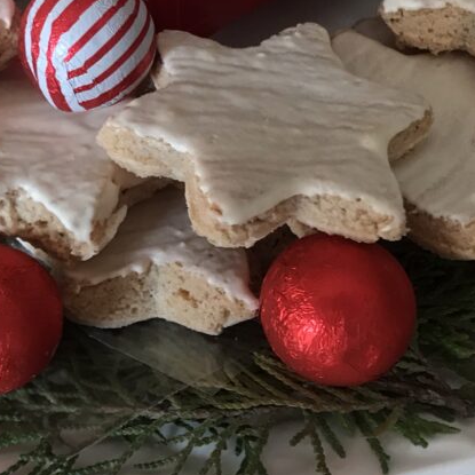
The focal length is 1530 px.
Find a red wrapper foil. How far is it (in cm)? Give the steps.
Position in the image: (338, 310)
Opposite edges: (266, 275), (409, 345)
Size in the image = √((409 - 266)² + (345 - 275)²) = 159 px
Actual size ≈ 2.8 cm
Distance from the camera = focal length × actual size / size in the image = 1530 × 2.8 / 159 = 26.9 cm
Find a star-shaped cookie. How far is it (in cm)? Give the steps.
Position in the image: (271, 137)
Opposite edges: (115, 113), (403, 153)
Size in the image = √((403 - 115)² + (153 - 113)²) = 291 px
Actual size ≈ 5.3 cm
Distance from the camera = focal length × actual size / size in the image = 1530 × 5.3 / 291 = 27.9 cm
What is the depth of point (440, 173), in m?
0.290
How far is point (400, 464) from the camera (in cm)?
28.1
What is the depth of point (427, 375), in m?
0.289
